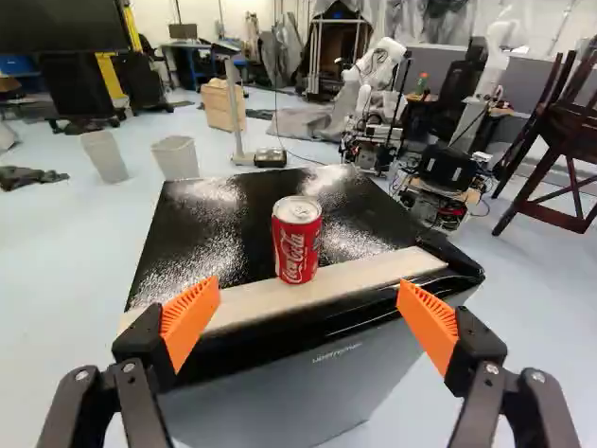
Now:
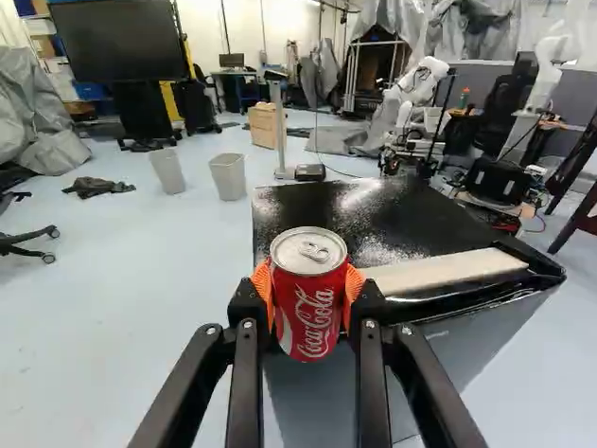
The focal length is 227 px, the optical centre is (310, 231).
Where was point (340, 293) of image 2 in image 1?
moved
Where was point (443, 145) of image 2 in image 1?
[400, 131]
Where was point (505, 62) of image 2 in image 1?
[459, 48]
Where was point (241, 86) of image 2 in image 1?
[195, 61]
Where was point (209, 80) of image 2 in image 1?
[158, 53]
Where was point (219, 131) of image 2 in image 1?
[171, 110]
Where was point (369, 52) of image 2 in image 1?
[333, 30]
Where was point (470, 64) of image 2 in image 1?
[425, 48]
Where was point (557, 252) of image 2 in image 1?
[500, 234]
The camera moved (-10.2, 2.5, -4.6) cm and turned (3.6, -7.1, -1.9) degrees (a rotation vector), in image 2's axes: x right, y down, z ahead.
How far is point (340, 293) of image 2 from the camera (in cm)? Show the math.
Match in image 1: it moved, so can't triangulate
Estimated depth: about 16.5 cm
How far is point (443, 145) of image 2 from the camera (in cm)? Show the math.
Match in image 1: (400, 131)
Lens distortion: small
With the camera's turn undone = (400, 131) rotated by (-3.6, 7.1, 1.9) degrees = (435, 146)
Parallax in x = 435 - 443 = -8 px, too small to triangulate
Estimated depth: about 208.8 cm
